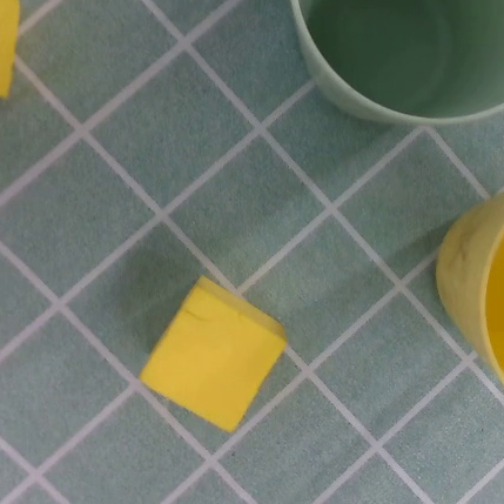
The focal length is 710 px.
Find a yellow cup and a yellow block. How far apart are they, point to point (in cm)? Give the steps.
Yellow cup: at (497, 246), depth ≈ 19.7 cm
Yellow block: at (210, 363), depth ≈ 23.2 cm
Gap in the image plane ≈ 9.4 cm
Depth gap = 23.2 - 19.7 = 3.5 cm
Straight-line distance = √(gap in the image plane² + depth gap²) = √(9.4² + 3.5²) = 10.0 cm
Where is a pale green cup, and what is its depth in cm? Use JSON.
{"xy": [422, 31], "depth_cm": 27.9}
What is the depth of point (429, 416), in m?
0.28
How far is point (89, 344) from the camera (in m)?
0.26
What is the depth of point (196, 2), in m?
0.27
